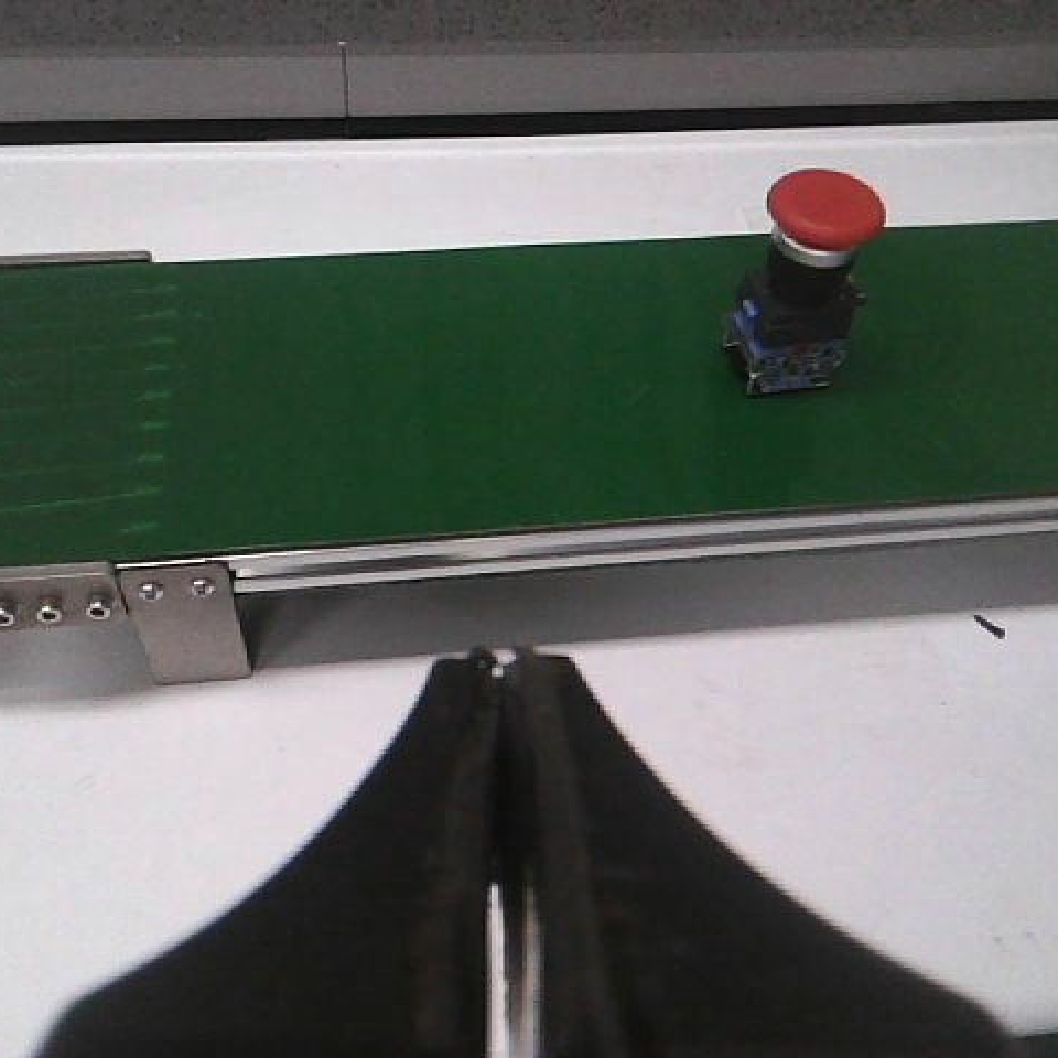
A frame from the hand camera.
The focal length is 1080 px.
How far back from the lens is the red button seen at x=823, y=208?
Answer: Around 36.0 centimetres.
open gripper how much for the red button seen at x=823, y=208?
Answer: Around 3.7 centimetres.
